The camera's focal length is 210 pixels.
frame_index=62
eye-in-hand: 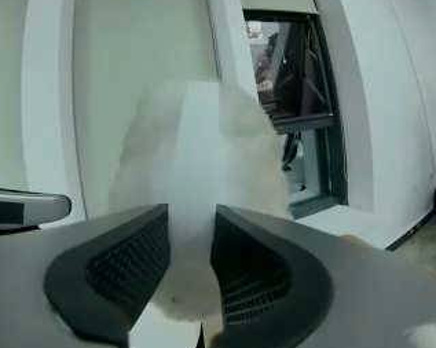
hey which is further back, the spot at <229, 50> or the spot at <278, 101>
The spot at <278, 101>
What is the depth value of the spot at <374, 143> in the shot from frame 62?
118.4 centimetres
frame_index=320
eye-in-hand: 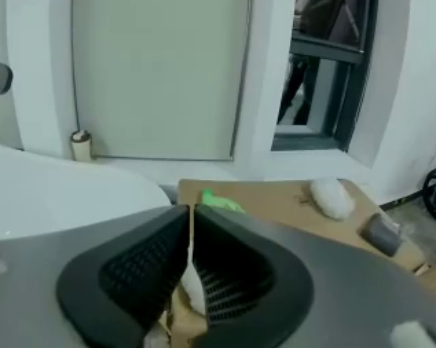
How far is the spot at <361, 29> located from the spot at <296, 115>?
72.3 centimetres
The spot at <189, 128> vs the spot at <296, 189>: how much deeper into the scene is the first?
17.5 centimetres
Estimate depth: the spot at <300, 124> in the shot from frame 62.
133.4 centimetres
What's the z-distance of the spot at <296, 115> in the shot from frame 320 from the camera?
143.5 centimetres
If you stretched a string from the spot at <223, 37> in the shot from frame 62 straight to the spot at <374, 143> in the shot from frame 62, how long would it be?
114.0 centimetres
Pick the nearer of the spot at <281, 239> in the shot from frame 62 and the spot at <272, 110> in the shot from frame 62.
The spot at <281, 239> in the shot from frame 62
